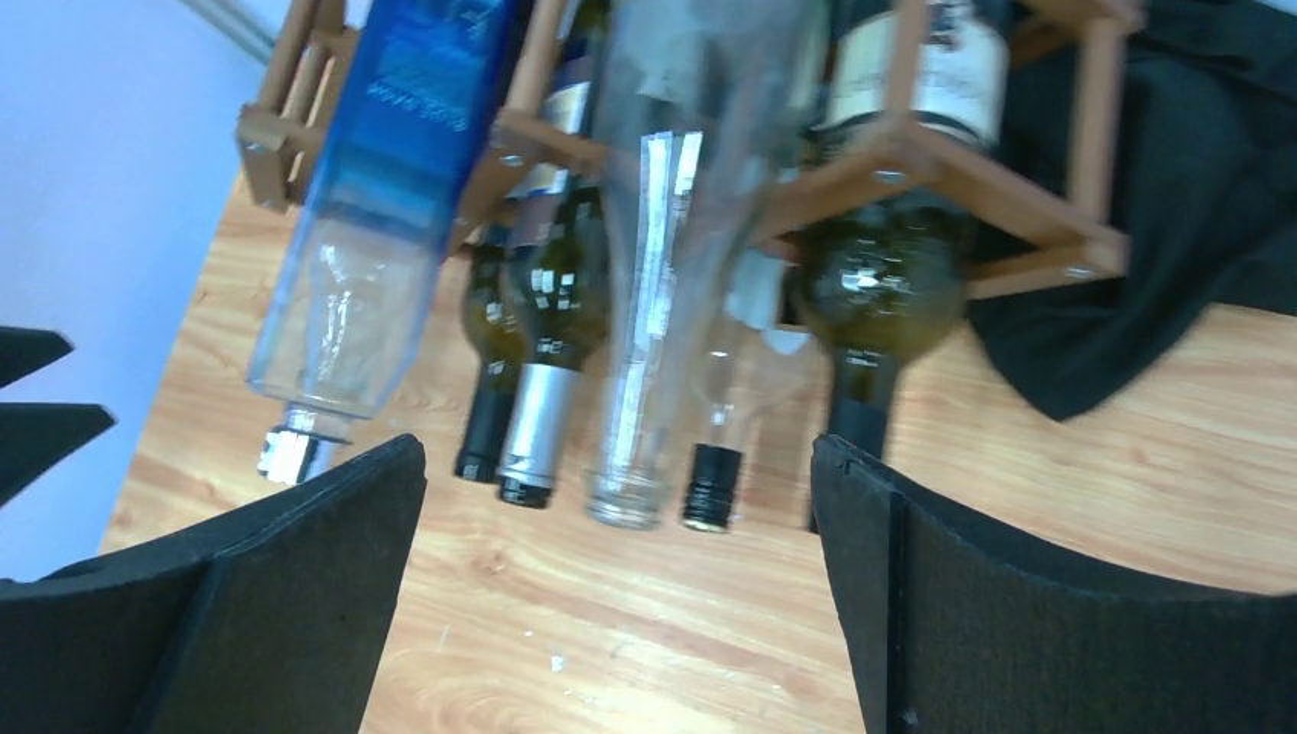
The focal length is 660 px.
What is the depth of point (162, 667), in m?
0.07
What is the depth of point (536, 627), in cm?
46.3
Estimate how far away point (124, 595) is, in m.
0.06
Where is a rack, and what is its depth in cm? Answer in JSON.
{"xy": [907, 156], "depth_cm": 21.4}
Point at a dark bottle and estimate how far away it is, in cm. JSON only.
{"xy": [880, 274], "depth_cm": 27.1}
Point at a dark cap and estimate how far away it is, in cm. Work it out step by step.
Location: (713, 477)
Edge pixels: (703, 531), (720, 447)
Apparent span = √((720 − 703)² + (531 − 447)²) = 86 px
Physical span ≈ 4.6 cm
Distance from the camera = focal length × physical span ÷ apparent span = 660 × 4.6 ÷ 86 = 35.3 cm
